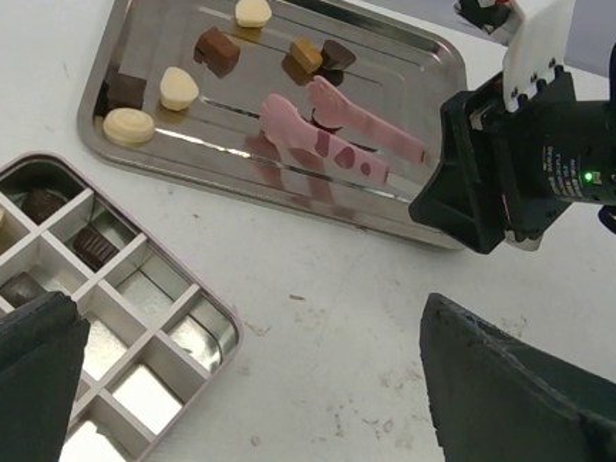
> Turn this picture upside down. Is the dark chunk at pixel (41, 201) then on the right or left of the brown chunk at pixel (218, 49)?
Right
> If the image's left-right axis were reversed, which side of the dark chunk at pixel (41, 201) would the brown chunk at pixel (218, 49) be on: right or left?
Left
